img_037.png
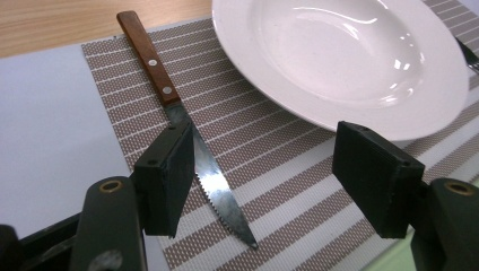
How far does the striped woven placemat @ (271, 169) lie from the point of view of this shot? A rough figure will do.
169 mm
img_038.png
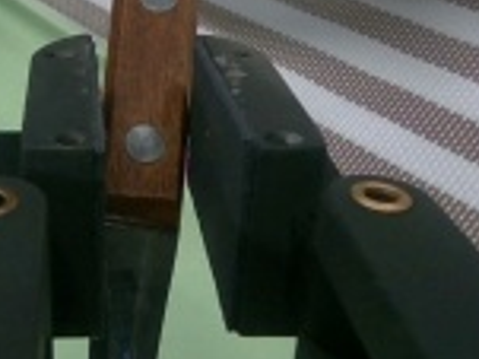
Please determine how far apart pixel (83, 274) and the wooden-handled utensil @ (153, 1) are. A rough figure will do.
42 mm
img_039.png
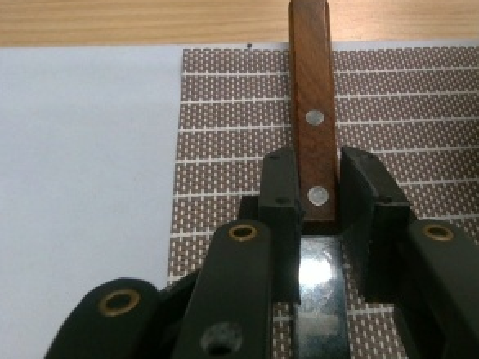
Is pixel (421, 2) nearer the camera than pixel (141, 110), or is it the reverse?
Pixel (141, 110)
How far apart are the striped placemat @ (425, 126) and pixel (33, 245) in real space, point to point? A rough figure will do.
134 mm
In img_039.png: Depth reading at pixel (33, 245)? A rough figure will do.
112 mm
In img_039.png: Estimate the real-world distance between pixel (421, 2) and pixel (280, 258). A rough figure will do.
185 mm
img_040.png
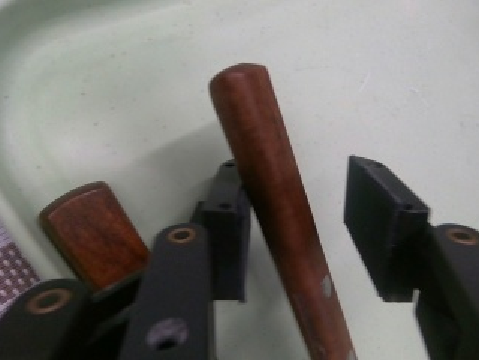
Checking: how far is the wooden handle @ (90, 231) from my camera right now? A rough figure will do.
80 mm
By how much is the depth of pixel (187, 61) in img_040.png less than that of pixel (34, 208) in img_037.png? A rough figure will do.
27 mm
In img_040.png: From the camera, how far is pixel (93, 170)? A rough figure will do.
93 mm
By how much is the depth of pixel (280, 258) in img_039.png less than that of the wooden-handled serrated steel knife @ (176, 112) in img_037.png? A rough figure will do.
97 mm
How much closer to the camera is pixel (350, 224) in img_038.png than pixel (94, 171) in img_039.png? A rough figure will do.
50 mm
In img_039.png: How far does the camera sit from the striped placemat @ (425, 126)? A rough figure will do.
122 mm
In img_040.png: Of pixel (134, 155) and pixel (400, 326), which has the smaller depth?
Pixel (134, 155)
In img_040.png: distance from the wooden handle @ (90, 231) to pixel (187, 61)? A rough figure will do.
61 mm
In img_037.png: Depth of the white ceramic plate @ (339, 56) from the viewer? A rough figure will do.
225 mm
